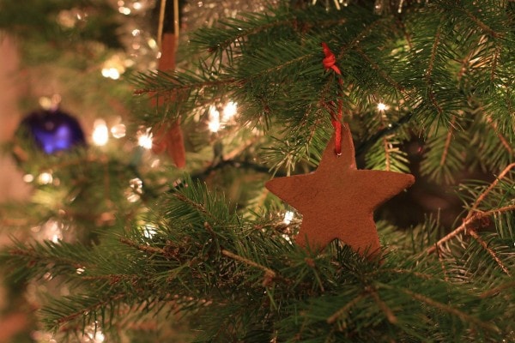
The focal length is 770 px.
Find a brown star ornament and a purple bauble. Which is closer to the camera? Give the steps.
Brown star ornament: at (339, 198), depth ≈ 38.7 cm
Purple bauble: at (53, 130), depth ≈ 78.6 cm
Compare the depths: 38.7 < 78.6
Closer: brown star ornament
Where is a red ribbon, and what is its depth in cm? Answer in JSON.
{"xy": [334, 117], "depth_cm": 40.0}
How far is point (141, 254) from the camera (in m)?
0.388
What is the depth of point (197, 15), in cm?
55.2
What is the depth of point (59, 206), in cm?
67.0
